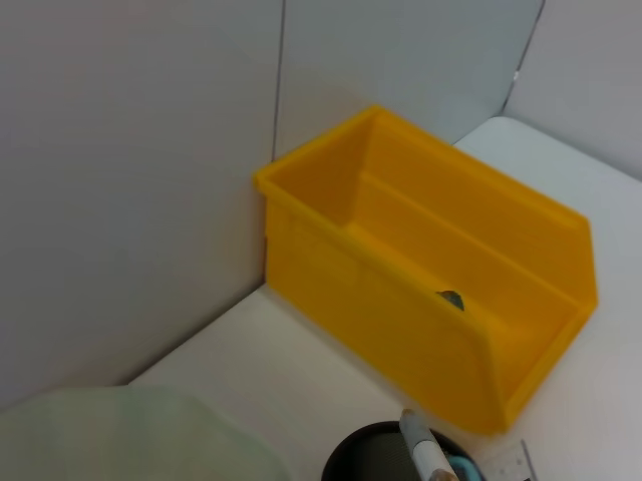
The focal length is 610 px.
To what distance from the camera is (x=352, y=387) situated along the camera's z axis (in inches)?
17.32

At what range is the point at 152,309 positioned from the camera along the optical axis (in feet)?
1.313

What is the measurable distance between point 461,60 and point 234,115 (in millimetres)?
300

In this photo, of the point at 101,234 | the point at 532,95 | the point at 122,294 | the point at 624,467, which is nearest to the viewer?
the point at 101,234

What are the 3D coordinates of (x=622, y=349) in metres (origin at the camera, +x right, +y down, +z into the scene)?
(0.248, 0.085, 0.496)

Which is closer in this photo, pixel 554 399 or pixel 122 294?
pixel 122 294

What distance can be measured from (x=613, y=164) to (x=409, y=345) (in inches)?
17.04

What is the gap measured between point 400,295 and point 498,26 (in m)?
0.350

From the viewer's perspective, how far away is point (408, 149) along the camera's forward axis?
1.555 ft

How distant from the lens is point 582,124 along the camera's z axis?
696mm

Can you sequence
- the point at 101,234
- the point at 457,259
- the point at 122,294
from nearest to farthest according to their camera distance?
the point at 101,234, the point at 122,294, the point at 457,259

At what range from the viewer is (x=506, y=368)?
46.5cm

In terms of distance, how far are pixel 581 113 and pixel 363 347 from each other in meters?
0.423

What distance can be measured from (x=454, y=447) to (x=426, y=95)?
1.130 ft

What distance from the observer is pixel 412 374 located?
417 millimetres

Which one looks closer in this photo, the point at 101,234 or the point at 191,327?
the point at 101,234

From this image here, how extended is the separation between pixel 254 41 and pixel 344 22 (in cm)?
8.3

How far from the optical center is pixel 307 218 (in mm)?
394

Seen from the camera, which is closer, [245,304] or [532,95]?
[245,304]

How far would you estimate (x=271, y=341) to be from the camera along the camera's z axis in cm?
46.0

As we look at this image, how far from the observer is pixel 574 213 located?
0.420 meters

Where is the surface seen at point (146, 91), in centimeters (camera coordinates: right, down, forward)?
(-8.1, -7.4, 29.7)

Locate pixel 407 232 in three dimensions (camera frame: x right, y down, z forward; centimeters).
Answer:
(7.9, -0.9, 51.5)
